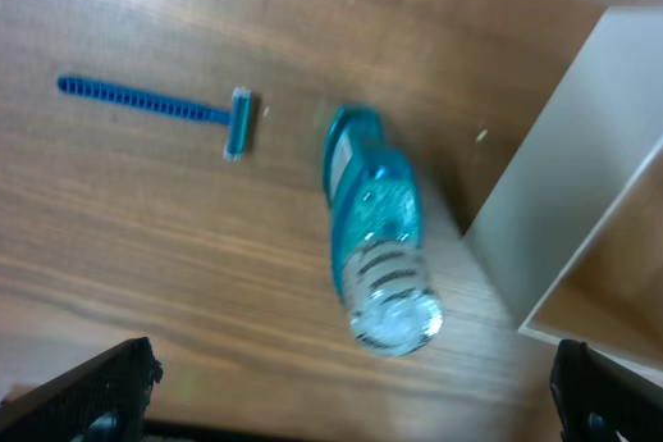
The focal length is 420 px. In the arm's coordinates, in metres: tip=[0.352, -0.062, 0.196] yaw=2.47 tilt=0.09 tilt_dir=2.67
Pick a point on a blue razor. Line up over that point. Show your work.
Blue razor: at (77, 85)
Going straight down, the gripper lands at: (335, 200)
Error right in the picture: about -0.156 m
Error up in the picture: about 0.032 m
Picture right, in the arm's axes = (cos(yaw), sin(yaw)) = (cos(2.47), sin(2.47)) = (-0.783, 0.622)
Picture up, in the arm's axes = (-sin(yaw), cos(yaw)) = (-0.622, -0.783)
Move = error right * picture right + error up * picture up = -0.156 * (-0.783, 0.622) + 0.032 * (-0.622, -0.783) = (0.102, -0.122) m
Goal = tip + move = (0.352, -0.062) + (0.102, -0.122) = (0.454, -0.184) m
Length of the move = sqrt(0.102^2 + (-0.122)^2) = 0.159 m
Lined up before the move (within 0.02 m)? 0.159 >= 0.02, so no
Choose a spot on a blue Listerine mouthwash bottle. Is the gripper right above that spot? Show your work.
Blue Listerine mouthwash bottle: at (373, 194)
Going straight down, the gripper lands at: (335, 200)
Error right in the picture: about 0.014 m
Error up in the picture: about 0.008 m
Picture right, in the arm's axes = (cos(yaw), sin(yaw)) = (cos(2.47), sin(2.47)) = (-0.783, 0.622)
Picture up, in the arm's axes = (-sin(yaw), cos(yaw)) = (-0.622, -0.783)
Move = error right * picture right + error up * picture up = 0.014 * (-0.783, 0.622) + 0.008 * (-0.622, -0.783) = (-0.016, 0.002) m
Goal = tip + move = (0.352, -0.062) + (-0.016, 0.002) = (0.336, -0.060) m
Length of the move = sqrt((-0.016)^2 + 0.002^2) = 0.016 m
Lined up (within 0.02 m)? 0.016 < 0.02, so yes
